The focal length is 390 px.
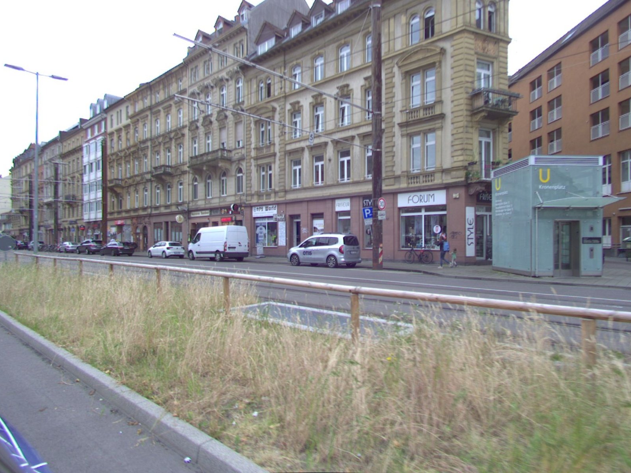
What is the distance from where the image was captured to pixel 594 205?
583 inches

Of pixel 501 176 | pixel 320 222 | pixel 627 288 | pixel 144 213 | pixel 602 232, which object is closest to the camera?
pixel 627 288

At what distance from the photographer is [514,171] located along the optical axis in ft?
52.0

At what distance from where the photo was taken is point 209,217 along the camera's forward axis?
36.7 m

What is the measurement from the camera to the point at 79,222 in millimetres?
62019

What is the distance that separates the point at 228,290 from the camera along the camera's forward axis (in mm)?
7645

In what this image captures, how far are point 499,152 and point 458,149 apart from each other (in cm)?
257

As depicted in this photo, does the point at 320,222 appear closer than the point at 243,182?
Yes

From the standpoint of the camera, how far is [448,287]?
451 inches

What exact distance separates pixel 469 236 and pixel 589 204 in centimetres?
617

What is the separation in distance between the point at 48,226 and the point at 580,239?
268ft

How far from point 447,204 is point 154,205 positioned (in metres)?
34.5

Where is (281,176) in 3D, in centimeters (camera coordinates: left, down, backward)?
(253, -439, -2974)

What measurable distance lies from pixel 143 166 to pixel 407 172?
3528 cm

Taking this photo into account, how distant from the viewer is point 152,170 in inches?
1747

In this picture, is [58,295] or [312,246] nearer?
[58,295]

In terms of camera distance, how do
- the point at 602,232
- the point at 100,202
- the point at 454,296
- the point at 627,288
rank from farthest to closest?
the point at 100,202 → the point at 602,232 → the point at 627,288 → the point at 454,296

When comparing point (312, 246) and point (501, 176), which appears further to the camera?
point (312, 246)

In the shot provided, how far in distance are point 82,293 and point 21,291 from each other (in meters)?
1.79

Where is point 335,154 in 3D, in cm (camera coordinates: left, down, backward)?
(-137, -533, -2637)

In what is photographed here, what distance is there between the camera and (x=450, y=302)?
8.75 meters

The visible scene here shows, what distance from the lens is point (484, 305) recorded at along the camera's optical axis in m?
8.24

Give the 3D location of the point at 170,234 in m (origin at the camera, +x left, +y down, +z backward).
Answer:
(15.43, -0.23, -41.96)
